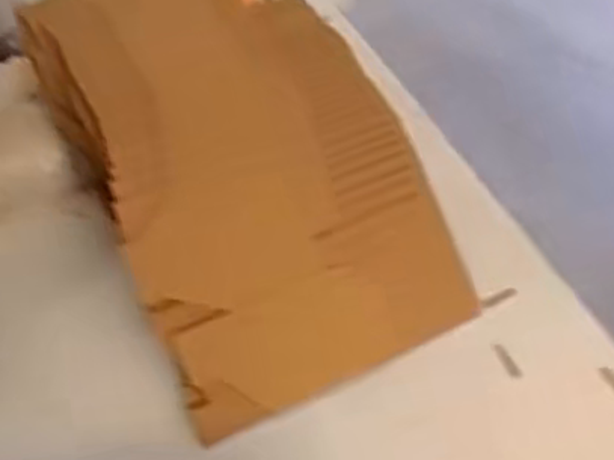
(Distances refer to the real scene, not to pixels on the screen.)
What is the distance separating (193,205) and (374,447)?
0.241 metres

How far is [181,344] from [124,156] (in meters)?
0.163

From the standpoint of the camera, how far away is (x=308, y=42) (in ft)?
2.941

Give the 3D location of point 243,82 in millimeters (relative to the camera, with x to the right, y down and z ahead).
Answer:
(-57, -133, 859)

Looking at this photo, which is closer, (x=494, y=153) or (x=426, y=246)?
(x=426, y=246)

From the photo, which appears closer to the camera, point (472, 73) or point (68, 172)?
point (68, 172)

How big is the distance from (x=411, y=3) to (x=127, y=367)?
144.4 centimetres

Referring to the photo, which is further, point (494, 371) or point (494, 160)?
point (494, 160)

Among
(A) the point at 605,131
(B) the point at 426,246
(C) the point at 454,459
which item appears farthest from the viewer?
(A) the point at 605,131

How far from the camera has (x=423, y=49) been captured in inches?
79.61

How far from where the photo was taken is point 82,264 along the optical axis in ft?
2.810

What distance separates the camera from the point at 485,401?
2.573 ft

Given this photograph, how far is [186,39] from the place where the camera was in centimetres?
85.7

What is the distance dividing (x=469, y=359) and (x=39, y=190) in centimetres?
40.2

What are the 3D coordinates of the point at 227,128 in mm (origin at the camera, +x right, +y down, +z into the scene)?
(-70, -88, 833)

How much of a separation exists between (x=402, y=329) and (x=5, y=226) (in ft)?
1.201

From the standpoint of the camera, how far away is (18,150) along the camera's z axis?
0.830m

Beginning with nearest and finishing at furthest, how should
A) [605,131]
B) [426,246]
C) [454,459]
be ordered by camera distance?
[454,459], [426,246], [605,131]

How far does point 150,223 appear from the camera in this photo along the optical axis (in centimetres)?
77.7

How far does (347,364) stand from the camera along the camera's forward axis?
0.797 m

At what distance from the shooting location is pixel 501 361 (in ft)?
2.658

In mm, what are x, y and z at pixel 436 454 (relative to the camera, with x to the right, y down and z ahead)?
(99, 172, 754)

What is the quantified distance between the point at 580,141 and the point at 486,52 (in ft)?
0.928
